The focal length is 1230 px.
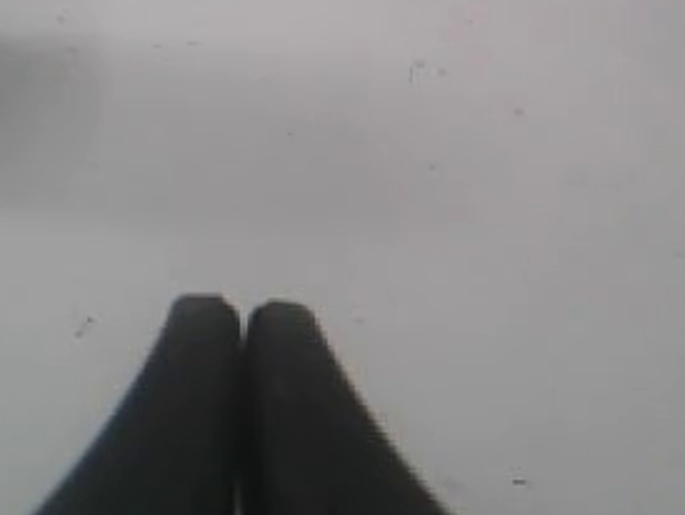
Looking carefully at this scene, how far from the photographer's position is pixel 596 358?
0.42 m

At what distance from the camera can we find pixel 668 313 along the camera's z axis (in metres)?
0.44

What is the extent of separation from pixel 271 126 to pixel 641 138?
140 mm

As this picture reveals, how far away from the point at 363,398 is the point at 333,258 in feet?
0.16

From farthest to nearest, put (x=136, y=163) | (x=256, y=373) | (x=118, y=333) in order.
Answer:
(x=136, y=163)
(x=118, y=333)
(x=256, y=373)

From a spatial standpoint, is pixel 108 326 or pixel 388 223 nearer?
pixel 108 326

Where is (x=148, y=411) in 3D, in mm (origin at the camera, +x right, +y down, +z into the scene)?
(-15, 12, 98)

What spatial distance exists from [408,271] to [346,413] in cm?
32.8

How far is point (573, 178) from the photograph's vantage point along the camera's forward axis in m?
0.46

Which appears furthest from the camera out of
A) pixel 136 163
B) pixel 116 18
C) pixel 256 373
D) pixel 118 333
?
pixel 116 18

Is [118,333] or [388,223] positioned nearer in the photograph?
[118,333]

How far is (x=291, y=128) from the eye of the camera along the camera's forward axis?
445 millimetres

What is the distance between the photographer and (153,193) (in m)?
0.42

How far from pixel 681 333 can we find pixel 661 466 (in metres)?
0.05

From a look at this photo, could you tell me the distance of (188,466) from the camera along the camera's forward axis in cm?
9.0

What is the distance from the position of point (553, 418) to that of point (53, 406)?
15.7 cm

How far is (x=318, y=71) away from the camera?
0.46 m

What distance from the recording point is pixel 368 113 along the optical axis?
0.45 m

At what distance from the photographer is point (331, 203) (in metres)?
0.43

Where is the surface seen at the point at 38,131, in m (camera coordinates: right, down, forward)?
(-0.107, -0.044, 0.426)

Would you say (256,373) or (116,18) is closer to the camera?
(256,373)

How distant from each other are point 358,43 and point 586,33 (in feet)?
0.31

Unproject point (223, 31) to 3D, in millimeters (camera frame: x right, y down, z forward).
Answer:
(-45, -85, 461)
